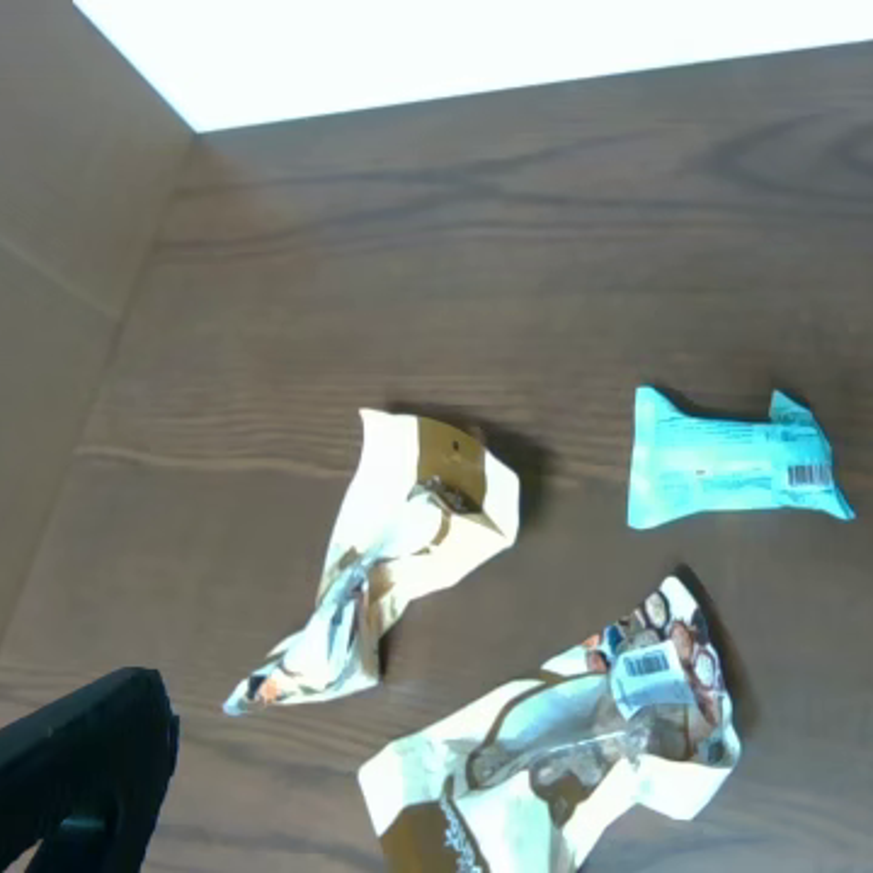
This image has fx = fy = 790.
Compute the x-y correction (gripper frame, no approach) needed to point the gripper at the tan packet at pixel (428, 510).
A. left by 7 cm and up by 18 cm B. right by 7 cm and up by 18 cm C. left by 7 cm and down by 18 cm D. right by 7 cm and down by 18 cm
C

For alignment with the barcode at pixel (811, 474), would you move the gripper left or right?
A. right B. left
A

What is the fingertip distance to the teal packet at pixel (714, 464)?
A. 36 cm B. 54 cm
A

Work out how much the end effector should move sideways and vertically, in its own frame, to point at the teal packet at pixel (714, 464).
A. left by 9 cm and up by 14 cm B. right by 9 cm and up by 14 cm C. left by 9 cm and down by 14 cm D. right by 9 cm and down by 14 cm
D

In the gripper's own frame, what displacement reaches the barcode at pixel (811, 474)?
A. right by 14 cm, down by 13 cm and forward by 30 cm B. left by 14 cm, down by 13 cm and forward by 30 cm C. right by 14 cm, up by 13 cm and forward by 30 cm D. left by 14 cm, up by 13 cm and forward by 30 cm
A

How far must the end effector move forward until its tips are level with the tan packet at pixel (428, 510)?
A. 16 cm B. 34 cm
B

